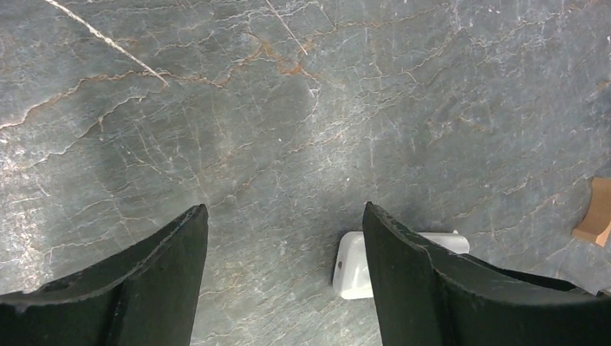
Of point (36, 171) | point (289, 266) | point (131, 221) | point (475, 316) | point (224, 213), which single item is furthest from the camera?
point (289, 266)

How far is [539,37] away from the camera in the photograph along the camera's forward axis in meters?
0.354

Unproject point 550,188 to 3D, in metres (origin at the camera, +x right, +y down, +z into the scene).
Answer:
(0.265, 0.017, 0.412)

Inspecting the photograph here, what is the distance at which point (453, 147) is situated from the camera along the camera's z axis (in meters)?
0.323

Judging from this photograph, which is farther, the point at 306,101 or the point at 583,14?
the point at 583,14

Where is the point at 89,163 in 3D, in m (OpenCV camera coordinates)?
(-0.112, -0.005, 0.188)

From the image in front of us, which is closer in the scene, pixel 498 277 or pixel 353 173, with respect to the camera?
pixel 498 277

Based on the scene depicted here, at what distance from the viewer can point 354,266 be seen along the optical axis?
266 mm

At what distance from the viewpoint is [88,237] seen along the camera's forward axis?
19.4cm

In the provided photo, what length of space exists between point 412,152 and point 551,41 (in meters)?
0.200

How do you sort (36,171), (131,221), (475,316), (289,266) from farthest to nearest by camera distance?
(289,266), (131,221), (36,171), (475,316)

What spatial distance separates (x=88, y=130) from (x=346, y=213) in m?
0.176

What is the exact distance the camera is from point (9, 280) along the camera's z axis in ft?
0.591

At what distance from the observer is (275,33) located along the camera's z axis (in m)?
0.225

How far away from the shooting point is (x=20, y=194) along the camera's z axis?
176 mm

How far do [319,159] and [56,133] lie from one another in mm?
155

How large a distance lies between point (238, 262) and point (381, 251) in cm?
14.1

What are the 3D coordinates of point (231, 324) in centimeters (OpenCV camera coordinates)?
(-4.9, 10.1, 24.7)

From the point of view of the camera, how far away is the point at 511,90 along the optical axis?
34.8 cm

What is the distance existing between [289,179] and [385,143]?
0.084 metres

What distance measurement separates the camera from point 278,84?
0.232m

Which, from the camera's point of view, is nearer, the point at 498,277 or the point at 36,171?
the point at 498,277

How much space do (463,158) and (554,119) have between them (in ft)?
0.456
